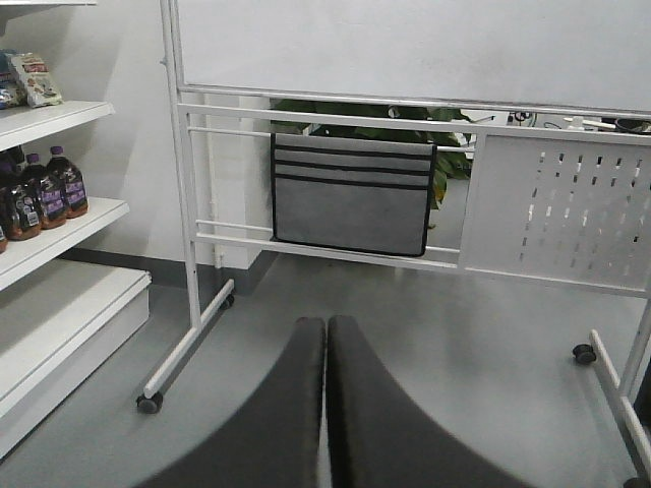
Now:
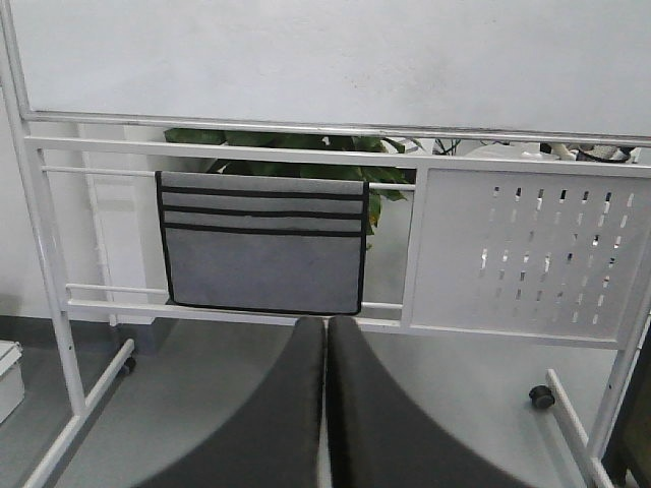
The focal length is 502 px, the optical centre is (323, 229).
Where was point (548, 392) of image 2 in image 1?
[590, 350]
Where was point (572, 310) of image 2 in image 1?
[606, 261]
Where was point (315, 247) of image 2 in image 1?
[390, 197]
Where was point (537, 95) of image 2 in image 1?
[579, 76]
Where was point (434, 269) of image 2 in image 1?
[488, 221]
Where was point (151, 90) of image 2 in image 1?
[273, 70]
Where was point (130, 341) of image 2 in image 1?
[231, 280]
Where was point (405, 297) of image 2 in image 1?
[462, 243]
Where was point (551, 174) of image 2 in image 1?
[589, 142]
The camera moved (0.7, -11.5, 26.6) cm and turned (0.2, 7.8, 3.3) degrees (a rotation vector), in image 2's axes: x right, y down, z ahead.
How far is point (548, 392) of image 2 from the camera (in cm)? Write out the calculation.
In image 1: (590, 350)
Lens distortion: small
Corrected for the turn = (590, 350) rotated by (-0.2, -7.8, -3.3) degrees = (514, 332)
Parallax in y = 332 - 392 = -60 px
Pixels from centre = 332 - 229 = 103 px
Depth = (focal length * move down - pixels from centre * move ahead) / parallax = (502 * (-11.5) - 103 * 26.6) / (-60) = (-5773 - 2739.8) / (-60) = -8512.8 / (-60) = 141.9 cm
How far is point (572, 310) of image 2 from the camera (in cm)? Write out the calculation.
In image 1: (606, 261)
Lens distortion: small
Corrected for the turn = (606, 261) rotated by (-0.2, -7.8, -3.3) degrees = (523, 247)
Parallax in y = 247 - 310 = -63 px
Pixels from centre = 247 - 229 = 18 px
Depth = (focal length * move down - pixels from centre * move ahead) / parallax = (502 * (-11.5) - 18 * 26.6) / (-63) = (-5773 - 478.8) / (-63) = -6251.8 / (-63) = 99.2 cm
